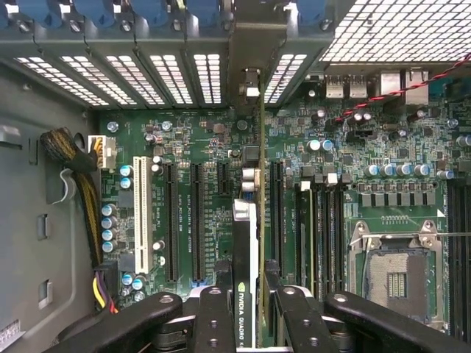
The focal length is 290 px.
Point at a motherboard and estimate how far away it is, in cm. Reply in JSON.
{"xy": [362, 187], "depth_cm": 22.9}
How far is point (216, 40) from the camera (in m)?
0.119
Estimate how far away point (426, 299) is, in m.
0.230
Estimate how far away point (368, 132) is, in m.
0.224
